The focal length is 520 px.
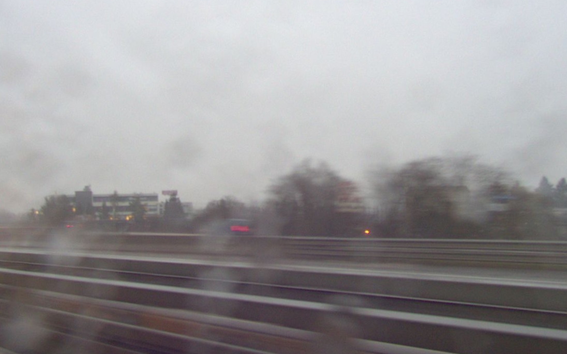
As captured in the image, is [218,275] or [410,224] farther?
[410,224]

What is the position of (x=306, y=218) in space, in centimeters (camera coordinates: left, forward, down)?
(-182, 4136, 325)

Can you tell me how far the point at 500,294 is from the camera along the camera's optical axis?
364cm

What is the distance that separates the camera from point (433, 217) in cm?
3687

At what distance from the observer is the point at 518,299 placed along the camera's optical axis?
360 centimetres

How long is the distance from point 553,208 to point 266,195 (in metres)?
29.2

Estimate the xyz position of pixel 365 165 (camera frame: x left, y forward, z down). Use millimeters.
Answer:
(-3080, 19934, -393)

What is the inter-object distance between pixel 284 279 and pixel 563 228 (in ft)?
191

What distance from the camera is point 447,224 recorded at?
3643 centimetres

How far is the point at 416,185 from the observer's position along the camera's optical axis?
34681mm

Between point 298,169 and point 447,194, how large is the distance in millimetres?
16545

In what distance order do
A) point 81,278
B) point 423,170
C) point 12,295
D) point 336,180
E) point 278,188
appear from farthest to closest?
point 278,188
point 423,170
point 336,180
point 12,295
point 81,278

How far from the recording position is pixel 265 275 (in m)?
4.87

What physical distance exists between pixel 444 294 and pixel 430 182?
31163mm

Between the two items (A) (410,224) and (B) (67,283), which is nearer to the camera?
(B) (67,283)

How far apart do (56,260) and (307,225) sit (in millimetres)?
40551

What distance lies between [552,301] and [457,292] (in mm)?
605

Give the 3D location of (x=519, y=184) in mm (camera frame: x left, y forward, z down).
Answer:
(-13810, 31457, 495)

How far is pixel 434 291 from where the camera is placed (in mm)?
3917

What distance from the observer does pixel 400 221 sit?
36004mm

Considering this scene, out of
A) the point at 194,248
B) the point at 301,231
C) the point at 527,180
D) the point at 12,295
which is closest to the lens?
the point at 12,295

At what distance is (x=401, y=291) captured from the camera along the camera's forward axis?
13.4 feet

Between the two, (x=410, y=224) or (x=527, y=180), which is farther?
(x=410, y=224)
